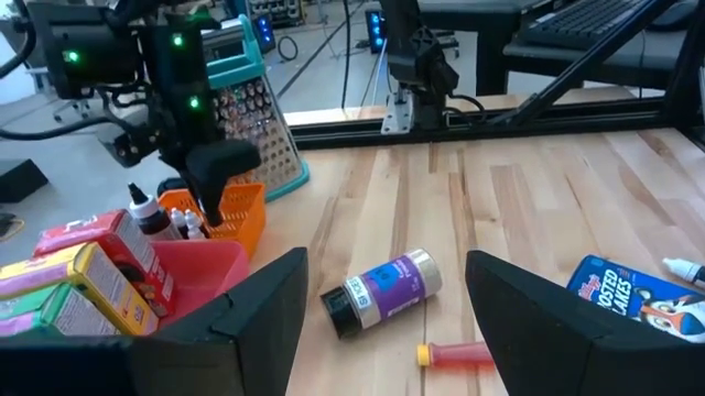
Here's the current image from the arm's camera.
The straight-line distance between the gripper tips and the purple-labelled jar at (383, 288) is 22.3 centimeters.
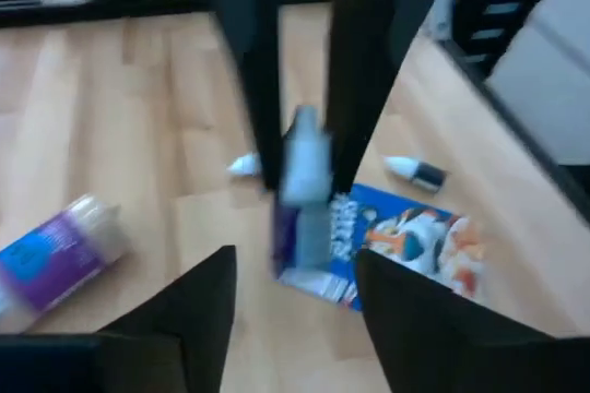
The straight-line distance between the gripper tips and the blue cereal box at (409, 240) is 13.6 centimeters.
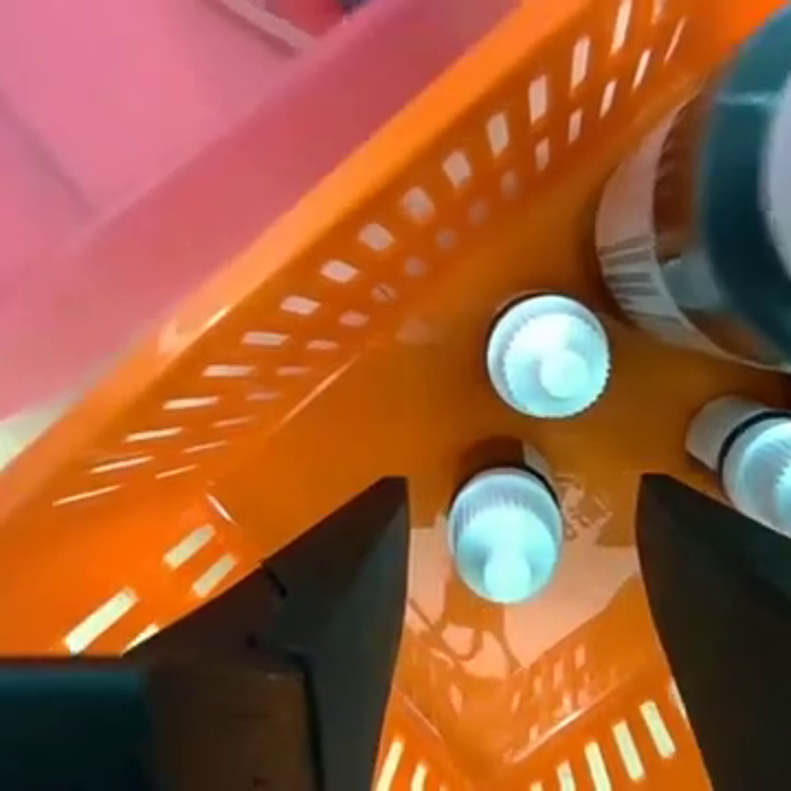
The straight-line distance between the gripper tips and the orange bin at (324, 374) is 5.2 centimeters.
